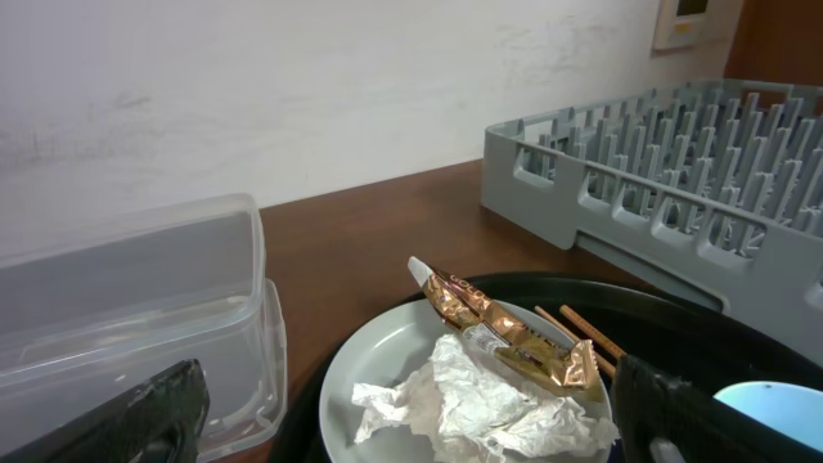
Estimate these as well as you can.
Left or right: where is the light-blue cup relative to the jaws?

right

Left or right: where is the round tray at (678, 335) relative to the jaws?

right

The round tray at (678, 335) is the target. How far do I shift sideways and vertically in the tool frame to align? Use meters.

0.213 right, then 0.147 down

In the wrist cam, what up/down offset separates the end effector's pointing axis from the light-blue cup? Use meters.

0.082 down

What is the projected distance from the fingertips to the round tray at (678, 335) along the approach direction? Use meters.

0.191

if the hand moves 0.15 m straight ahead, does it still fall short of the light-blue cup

No.

